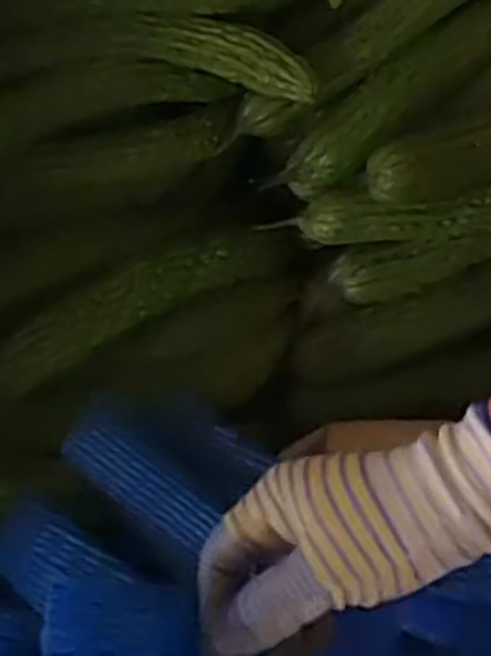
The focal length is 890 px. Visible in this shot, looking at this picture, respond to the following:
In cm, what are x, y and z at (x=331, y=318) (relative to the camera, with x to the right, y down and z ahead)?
(6.1, -0.8, 63.6)

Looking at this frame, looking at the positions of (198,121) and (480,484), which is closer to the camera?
(480,484)

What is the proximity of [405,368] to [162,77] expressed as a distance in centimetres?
27.1

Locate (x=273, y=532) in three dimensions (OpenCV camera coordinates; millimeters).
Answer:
(11, 82, 373)

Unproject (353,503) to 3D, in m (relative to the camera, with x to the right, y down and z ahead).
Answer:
(0.042, 0.067, 0.357)

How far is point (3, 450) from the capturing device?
608 mm

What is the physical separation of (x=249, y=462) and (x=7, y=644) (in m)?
0.18

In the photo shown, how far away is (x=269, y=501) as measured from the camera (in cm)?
37.5

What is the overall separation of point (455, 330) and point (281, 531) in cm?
30.4

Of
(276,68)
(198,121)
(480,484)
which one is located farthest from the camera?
(198,121)

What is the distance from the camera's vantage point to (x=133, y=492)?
56.2 centimetres

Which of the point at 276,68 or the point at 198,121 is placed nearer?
the point at 276,68

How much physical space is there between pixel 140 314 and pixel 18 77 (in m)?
0.19

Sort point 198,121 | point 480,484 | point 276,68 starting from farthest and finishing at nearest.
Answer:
1. point 198,121
2. point 276,68
3. point 480,484

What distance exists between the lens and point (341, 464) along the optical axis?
372 mm

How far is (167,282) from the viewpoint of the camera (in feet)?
2.02

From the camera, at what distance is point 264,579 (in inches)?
14.11

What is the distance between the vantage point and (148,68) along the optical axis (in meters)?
0.61

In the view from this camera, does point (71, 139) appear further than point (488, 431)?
Yes

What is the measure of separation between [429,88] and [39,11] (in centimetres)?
26.8

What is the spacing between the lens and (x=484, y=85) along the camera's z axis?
579 millimetres

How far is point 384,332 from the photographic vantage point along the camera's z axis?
0.63 m

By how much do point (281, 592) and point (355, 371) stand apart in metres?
0.30
